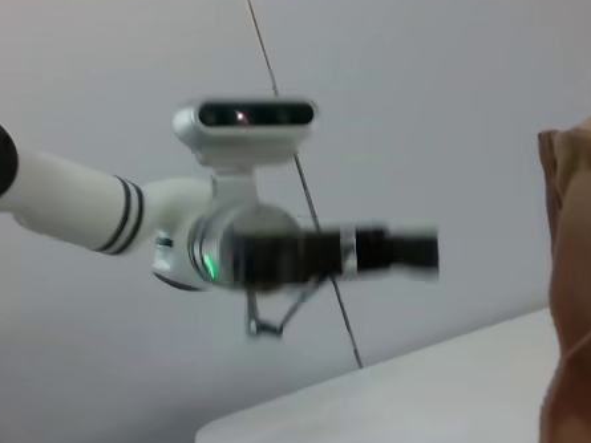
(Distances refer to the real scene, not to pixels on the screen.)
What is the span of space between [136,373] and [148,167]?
0.732ft

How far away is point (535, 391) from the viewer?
0.697 m

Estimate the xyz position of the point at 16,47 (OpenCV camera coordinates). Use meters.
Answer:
(-0.283, -0.178, 0.828)

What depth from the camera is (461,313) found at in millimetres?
931

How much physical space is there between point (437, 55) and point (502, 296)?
0.950 ft

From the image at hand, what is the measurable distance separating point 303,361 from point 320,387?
0.044m

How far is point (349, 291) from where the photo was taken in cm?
90.7

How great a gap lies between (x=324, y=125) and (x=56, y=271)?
327 mm

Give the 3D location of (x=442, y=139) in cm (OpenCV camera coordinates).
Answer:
(16.8, -9.3, 91.4)

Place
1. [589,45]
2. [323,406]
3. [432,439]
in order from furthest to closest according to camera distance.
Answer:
[589,45], [323,406], [432,439]

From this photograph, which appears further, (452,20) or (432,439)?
(452,20)

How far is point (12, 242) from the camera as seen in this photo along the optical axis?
33.31 inches

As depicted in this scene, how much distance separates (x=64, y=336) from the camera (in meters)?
0.861

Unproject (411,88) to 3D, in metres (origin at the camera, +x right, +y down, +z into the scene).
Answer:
(0.130, -0.150, 0.902)

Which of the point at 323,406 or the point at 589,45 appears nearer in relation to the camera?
the point at 323,406

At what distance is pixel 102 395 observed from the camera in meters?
0.872

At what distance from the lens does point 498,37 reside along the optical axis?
0.916 m

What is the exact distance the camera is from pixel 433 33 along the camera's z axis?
901 millimetres

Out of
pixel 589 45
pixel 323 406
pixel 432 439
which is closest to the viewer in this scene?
pixel 432 439

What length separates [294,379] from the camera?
0.902m

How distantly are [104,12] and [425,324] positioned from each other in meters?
0.490

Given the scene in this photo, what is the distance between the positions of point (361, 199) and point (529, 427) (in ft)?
1.131

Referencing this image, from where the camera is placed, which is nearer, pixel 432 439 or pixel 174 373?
pixel 432 439
